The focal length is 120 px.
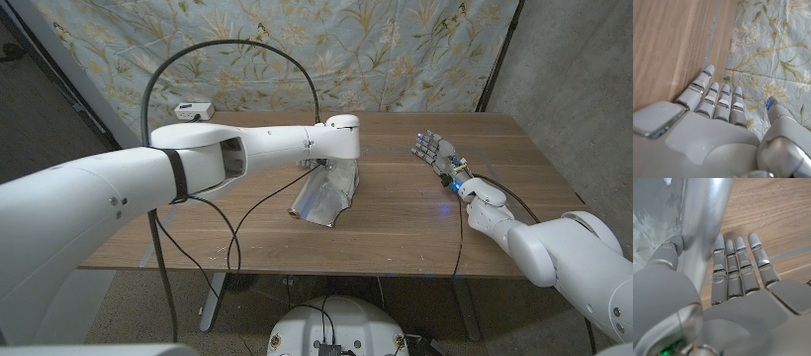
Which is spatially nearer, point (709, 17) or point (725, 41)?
point (709, 17)

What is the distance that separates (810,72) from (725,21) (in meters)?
0.348

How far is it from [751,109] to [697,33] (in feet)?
1.210

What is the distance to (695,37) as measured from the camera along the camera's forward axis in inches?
6.31

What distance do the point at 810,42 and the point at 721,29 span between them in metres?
0.350

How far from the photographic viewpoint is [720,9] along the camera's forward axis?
0.856ft

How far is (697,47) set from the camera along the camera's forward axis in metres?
0.173

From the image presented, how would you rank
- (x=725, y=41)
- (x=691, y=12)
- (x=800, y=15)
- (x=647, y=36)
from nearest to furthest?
(x=647, y=36) → (x=691, y=12) → (x=725, y=41) → (x=800, y=15)

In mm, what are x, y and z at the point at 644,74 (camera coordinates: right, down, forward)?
(-55, -9, 91)

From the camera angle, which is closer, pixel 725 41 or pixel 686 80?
pixel 686 80

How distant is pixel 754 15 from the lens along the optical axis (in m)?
0.475

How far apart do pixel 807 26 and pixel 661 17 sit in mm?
511

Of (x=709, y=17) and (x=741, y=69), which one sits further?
(x=741, y=69)

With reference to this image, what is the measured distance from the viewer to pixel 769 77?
1.473 feet

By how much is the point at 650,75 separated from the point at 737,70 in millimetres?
402

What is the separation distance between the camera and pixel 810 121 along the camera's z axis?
42.7 centimetres

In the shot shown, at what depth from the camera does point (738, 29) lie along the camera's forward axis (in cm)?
48.9

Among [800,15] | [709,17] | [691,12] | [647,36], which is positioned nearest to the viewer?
[647,36]

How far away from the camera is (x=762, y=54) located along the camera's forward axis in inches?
17.96

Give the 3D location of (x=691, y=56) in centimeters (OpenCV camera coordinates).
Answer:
(-3.8, -3.8, 15.7)

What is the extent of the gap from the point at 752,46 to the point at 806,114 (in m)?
0.313

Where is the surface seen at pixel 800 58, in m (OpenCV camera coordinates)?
(0.294, -0.105, 0.428)

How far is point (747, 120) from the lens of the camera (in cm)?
46.7
